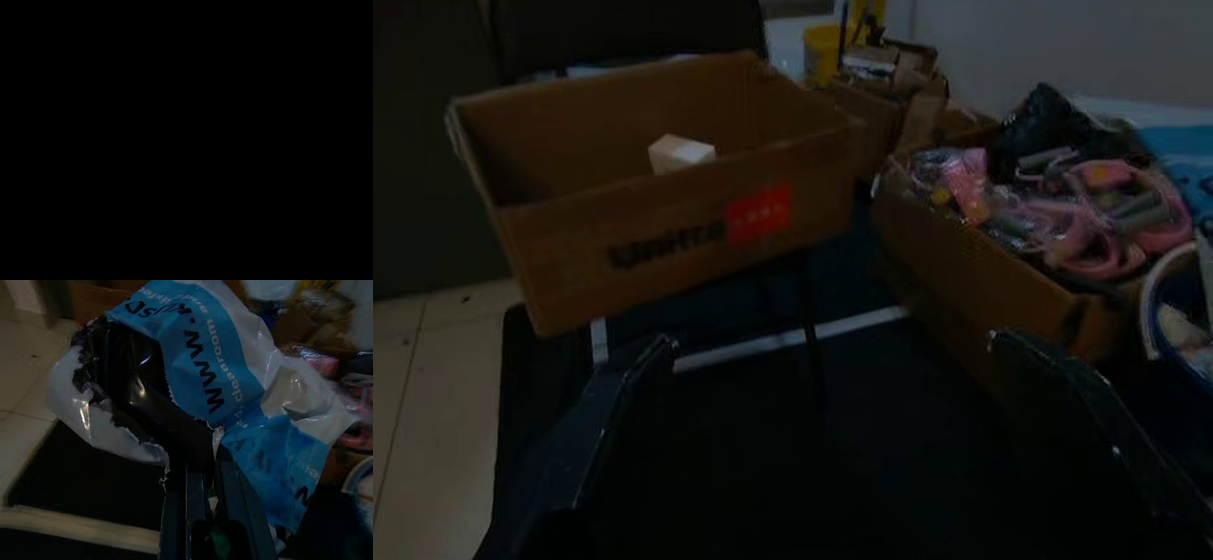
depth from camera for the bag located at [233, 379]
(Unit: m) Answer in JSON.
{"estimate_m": 0.109}
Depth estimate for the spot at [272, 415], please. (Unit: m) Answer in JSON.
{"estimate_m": 0.123}
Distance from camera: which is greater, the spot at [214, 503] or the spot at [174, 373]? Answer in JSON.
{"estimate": "spot at [174, 373]"}
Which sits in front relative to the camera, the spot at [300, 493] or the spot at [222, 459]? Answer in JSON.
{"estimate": "spot at [222, 459]"}
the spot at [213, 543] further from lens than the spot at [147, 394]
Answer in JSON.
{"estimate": false}
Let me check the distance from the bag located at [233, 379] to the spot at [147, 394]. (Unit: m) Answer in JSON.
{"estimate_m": 0.044}
